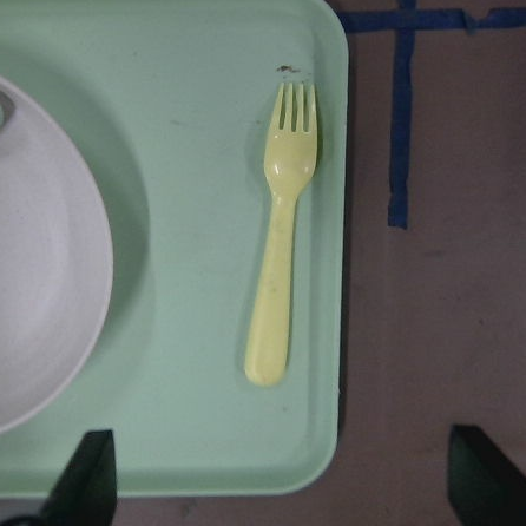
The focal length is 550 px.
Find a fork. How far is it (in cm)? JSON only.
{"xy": [291, 131], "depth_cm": 29.5}
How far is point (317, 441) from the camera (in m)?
0.328
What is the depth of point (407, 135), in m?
0.307
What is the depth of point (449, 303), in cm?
32.2
